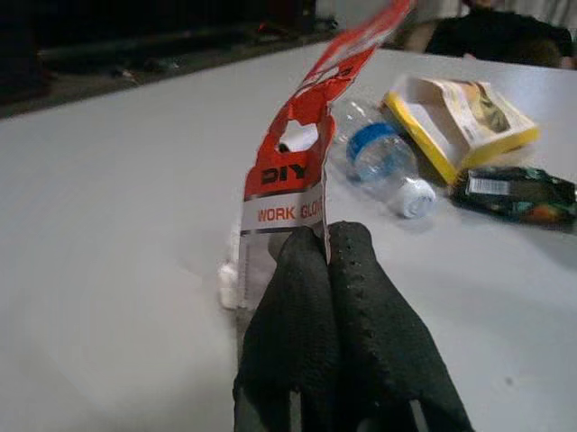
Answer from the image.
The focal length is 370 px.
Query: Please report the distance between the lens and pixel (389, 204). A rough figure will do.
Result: Roughly 30 centimeters
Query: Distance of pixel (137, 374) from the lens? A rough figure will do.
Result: Roughly 18 centimeters
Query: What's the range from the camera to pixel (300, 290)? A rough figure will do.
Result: Roughly 7 centimeters
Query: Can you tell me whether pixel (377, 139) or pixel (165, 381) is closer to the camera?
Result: Pixel (165, 381)
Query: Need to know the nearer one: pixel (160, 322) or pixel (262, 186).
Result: Pixel (262, 186)
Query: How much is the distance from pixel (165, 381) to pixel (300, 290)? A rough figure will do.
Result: Roughly 14 centimeters
